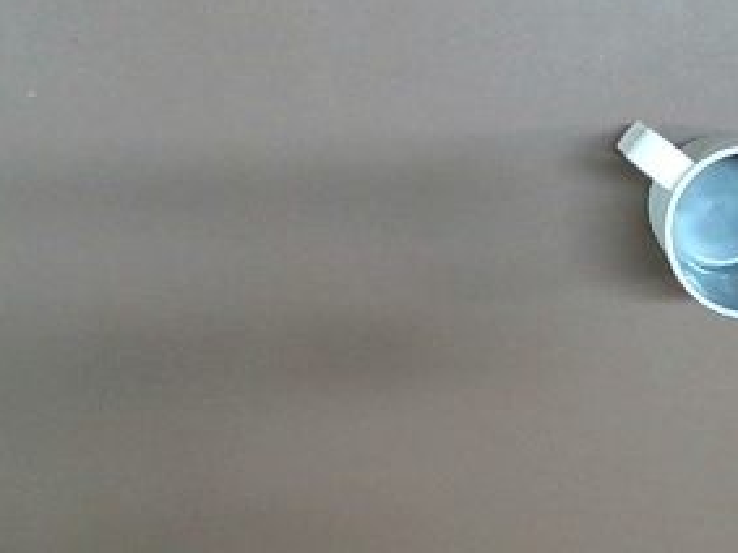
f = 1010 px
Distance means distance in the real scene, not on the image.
**Question:** Please estimate how far the point at (470, 134) lies from the point at (415, 371). Use a full sentence.
**Answer:** A straight line from the point at (470, 134) to the point at (415, 371) would be 14.0 centimeters long.

**Question:** Which of the point at (50, 389) and the point at (621, 3) is at the greater distance from the camera? Use a full sentence.
**Answer:** Between the point at (621, 3) and the point at (50, 389), the one that lies farther from the camera is the point at (50, 389).

**Question:** How much distance separates the camera from the point at (87, 457)? Use a full sentence.
**Answer:** Along the camera's viewing axis, the point at (87, 457) is 63.2 centimeters out.

**Question:** How much is the distance from the point at (243, 183) to the point at (87, 457)? Use a full sentence.
**Answer:** The distance from the point at (243, 183) to the point at (87, 457) is 19.4 centimeters.

